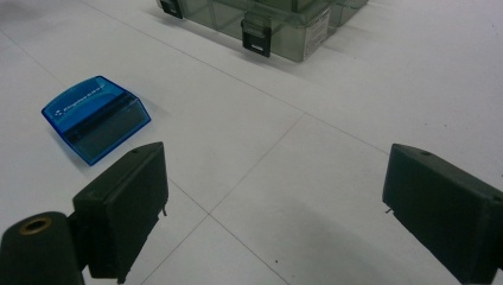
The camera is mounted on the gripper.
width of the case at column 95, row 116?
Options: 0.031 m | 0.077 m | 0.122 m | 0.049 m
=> 0.049 m
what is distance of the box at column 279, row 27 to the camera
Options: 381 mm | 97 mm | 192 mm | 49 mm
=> 192 mm
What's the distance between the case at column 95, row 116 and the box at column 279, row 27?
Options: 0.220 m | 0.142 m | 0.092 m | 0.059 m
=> 0.142 m
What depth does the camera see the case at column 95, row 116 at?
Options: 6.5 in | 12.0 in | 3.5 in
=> 6.5 in
